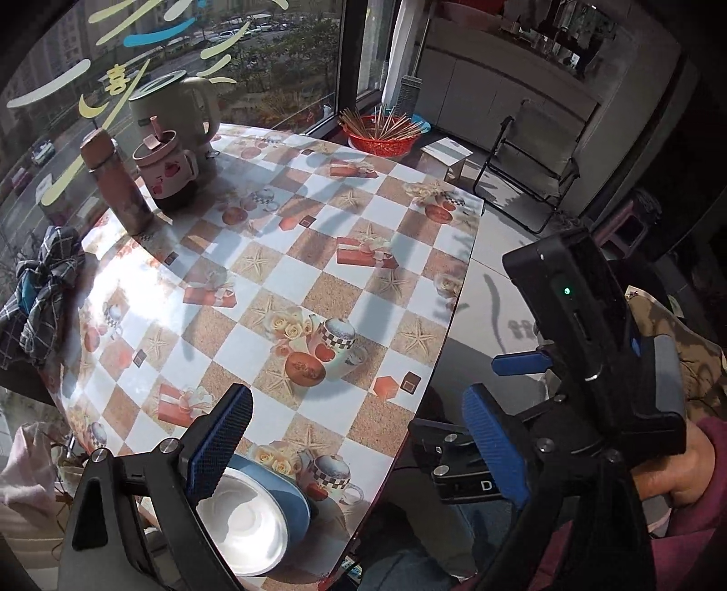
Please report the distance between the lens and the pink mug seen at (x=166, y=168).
Around 0.352 m
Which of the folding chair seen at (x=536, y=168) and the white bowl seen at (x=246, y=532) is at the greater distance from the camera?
The folding chair
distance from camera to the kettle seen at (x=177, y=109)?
Around 0.338 m
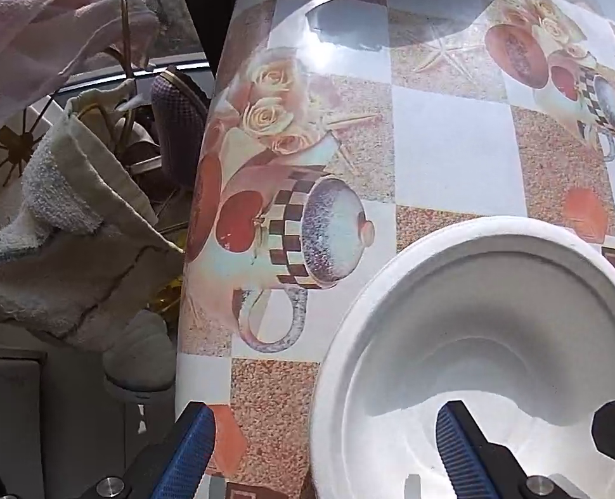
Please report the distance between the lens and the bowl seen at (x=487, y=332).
Around 0.142 m
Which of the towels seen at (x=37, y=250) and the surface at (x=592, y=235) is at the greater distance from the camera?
The towels seen at (x=37, y=250)
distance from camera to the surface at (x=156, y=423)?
Around 0.635 m
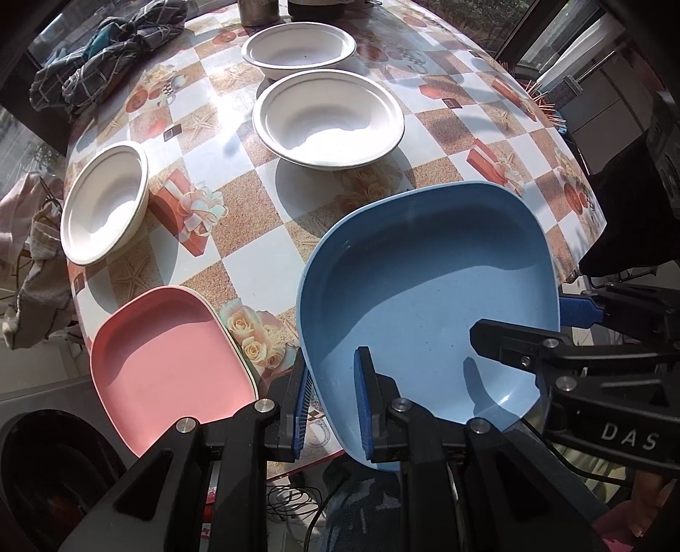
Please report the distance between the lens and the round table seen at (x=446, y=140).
Around 0.240 m
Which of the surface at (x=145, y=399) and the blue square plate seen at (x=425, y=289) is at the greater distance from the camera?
The surface at (x=145, y=399)
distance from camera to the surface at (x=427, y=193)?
Around 0.114 m
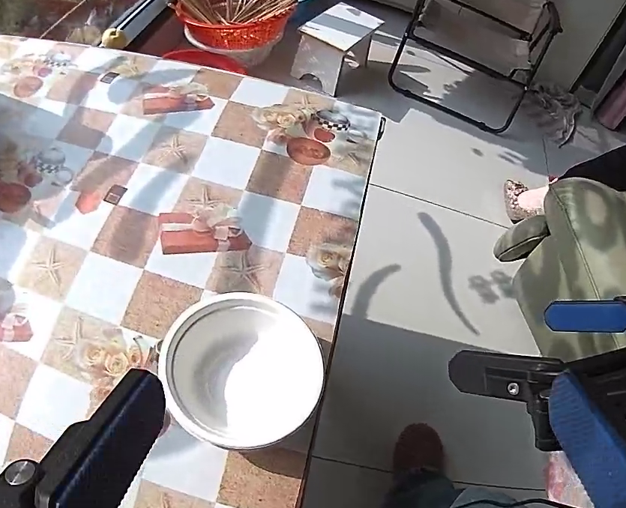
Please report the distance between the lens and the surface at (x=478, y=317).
Around 1.094 m
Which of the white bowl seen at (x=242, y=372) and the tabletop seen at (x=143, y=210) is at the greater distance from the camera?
The tabletop
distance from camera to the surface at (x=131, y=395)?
Around 0.101 m
